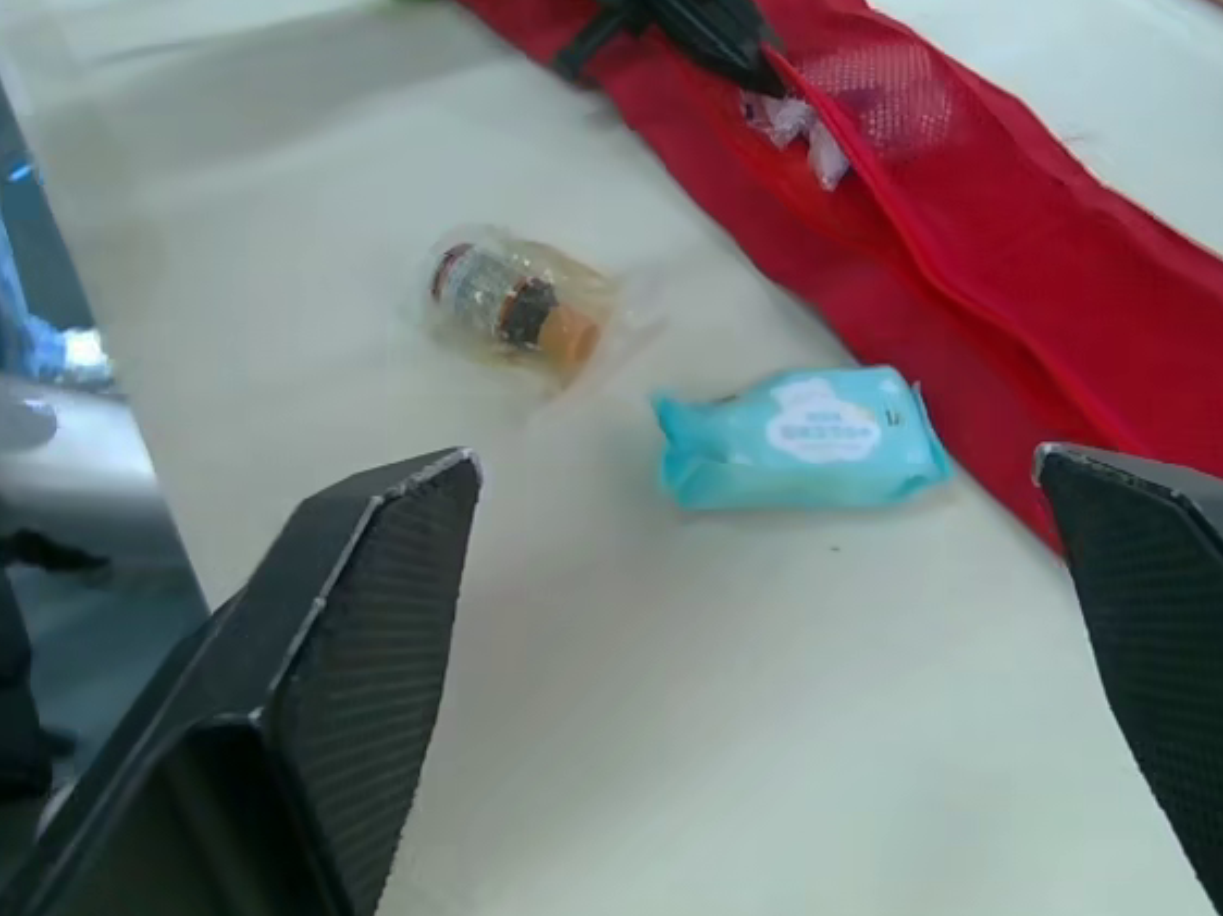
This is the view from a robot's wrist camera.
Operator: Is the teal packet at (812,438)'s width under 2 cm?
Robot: no
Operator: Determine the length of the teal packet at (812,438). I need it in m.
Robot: 0.090 m
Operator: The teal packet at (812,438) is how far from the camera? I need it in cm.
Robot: 27.6 cm
